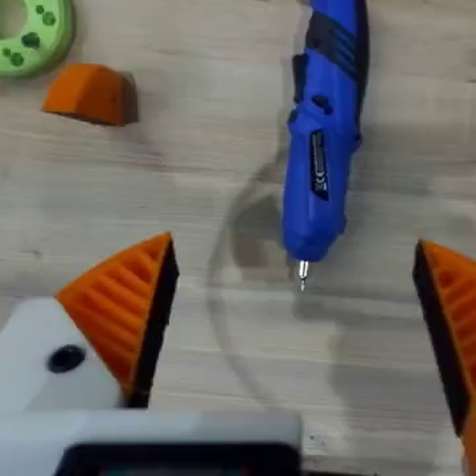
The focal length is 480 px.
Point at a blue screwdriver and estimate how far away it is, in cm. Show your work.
Pixel: (331, 65)
Endpoints: (291, 142), (358, 147)
Span in pixels = √((358 − 291)² + (147 − 142)²) = 67 px
True span ≈ 5.0 cm
Depth = focal length × true span / span in pixels = 480 × 5.0 / 67 = 35.8 cm
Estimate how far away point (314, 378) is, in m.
0.406
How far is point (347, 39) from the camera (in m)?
0.338
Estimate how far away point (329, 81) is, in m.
0.339
